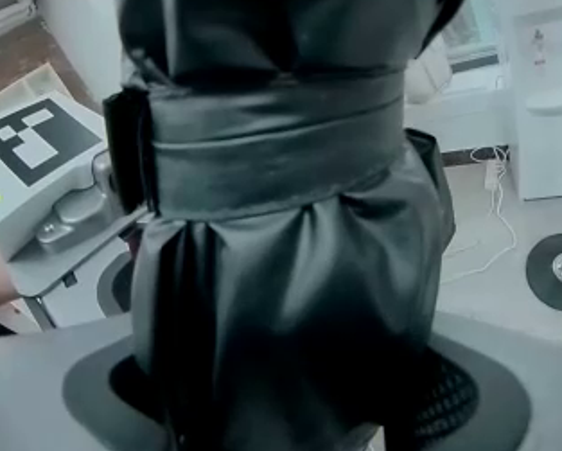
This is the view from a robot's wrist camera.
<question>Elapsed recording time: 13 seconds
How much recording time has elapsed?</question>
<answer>13 seconds</answer>
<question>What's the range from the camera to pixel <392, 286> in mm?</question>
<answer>The camera is 68 mm from pixel <392, 286>.</answer>
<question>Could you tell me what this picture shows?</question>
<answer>A shiny black, leather-like item with a wide wrapped band fills the middle of the view, with a gripper-like device bearing a black-and-white square marker on the left and a pale floor with a white cord behind.</answer>
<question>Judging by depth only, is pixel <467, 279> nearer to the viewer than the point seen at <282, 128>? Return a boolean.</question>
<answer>false</answer>
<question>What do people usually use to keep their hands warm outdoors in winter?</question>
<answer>Gloves or mittens</answer>
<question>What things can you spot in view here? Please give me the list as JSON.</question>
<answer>["shiny black leather-like item with a wide band", "grey device with a black-and-white square marker", "white cord", "black round disc", "pale floor", "white furniture or appliance", "part of a window"]</answer>
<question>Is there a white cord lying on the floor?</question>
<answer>Yes, a thin white cord runs across the floor on the right.</answer>
